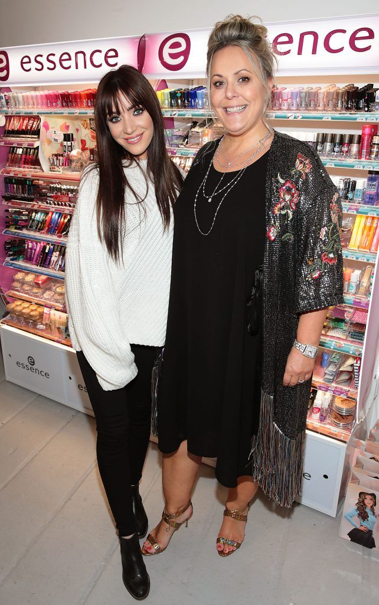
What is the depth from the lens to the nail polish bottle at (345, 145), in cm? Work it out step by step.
Edges: (347, 133), (344, 157)
Physical size across the view ≈ 9.6 cm
Apparent size = √((347 - 344)² + (157 - 133)²) = 24 px
Focal length ≈ 470 px
Depth = focal length × physical size / apparent size = 470 × 9.6 / 24 = 188.0 cm
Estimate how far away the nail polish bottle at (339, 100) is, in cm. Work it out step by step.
Edges: (341, 89), (339, 112)
Physical size across the view ≈ 8.9 cm
Apparent size = √((341 - 339)² + (112 - 89)²) = 23 px
Depth = focal length × physical size / apparent size = 470 × 8.9 / 23 = 181.9 cm
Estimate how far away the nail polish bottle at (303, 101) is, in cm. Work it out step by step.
Edges: (304, 89), (303, 111)
Physical size across the view ≈ 8.7 cm
Apparent size = √((304 - 303)² + (111 - 89)²) = 22 px
Depth = focal length × physical size / apparent size = 470 × 8.7 / 22 = 185.9 cm
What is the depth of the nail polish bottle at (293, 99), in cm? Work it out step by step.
Edges: (294, 90), (292, 111)
Physical size across the view ≈ 8.8 cm
Apparent size = √((294 - 292)² + (111 - 90)²) = 21 px
Depth = focal length × physical size / apparent size = 470 × 8.8 / 21 = 197.0 cm
